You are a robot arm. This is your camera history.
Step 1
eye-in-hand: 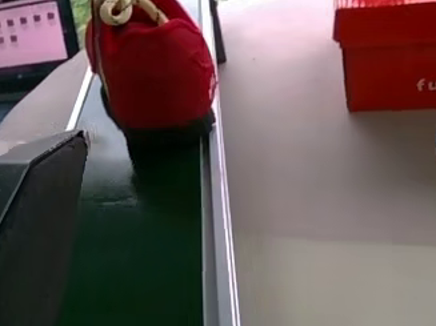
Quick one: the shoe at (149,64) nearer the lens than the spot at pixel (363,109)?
Yes
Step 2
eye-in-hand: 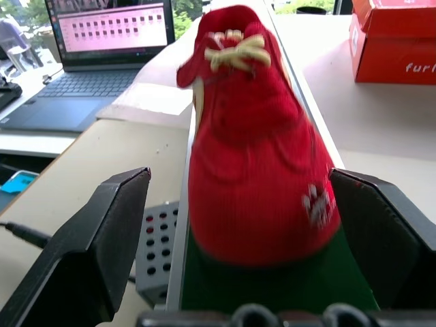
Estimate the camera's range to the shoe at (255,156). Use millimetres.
109 mm
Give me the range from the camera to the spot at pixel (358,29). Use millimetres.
338 mm
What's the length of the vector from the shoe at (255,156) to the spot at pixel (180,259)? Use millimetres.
60 mm
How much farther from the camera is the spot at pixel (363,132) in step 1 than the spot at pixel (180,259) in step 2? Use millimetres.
245 mm
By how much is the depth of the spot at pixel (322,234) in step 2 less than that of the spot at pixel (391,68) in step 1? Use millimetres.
270 mm
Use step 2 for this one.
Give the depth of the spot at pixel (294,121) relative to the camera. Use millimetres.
113 mm
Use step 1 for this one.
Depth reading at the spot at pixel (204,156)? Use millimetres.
266 mm
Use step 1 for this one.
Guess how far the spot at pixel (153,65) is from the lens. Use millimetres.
256 mm
